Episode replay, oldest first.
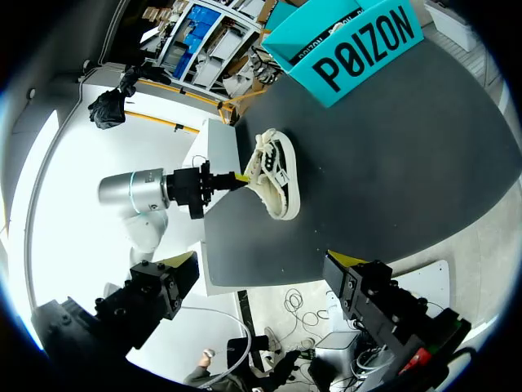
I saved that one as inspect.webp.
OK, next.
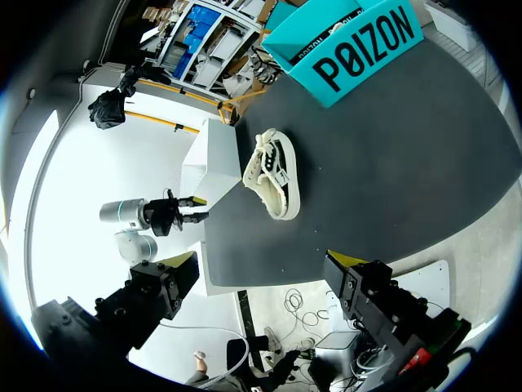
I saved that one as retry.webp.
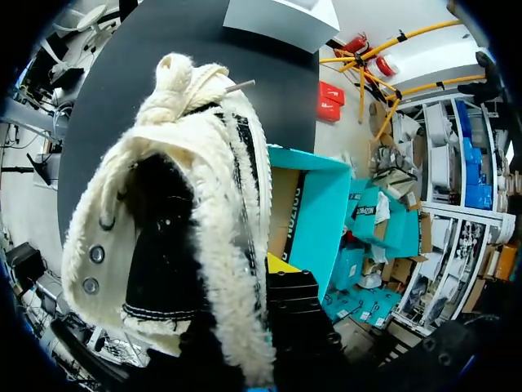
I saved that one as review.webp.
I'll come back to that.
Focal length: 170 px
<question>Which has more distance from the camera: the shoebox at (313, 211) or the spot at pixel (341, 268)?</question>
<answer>The spot at pixel (341, 268)</answer>
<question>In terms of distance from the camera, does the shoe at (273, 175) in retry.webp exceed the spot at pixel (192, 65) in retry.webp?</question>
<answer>No</answer>
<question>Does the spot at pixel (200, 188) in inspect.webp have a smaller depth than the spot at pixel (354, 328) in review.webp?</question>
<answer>Yes</answer>
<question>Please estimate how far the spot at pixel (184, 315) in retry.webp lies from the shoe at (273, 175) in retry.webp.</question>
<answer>163.0cm</answer>
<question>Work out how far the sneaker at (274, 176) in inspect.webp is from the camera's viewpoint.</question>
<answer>39.2cm</answer>
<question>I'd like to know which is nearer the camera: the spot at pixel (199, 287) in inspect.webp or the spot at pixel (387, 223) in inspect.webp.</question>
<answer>The spot at pixel (387, 223) in inspect.webp</answer>
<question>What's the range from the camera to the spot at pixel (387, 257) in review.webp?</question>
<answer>109.8cm</answer>
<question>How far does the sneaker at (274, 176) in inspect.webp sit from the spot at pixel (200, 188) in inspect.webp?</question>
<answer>16.6cm</answer>
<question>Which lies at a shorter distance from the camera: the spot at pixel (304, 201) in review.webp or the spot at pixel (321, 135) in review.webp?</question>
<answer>The spot at pixel (304, 201) in review.webp</answer>
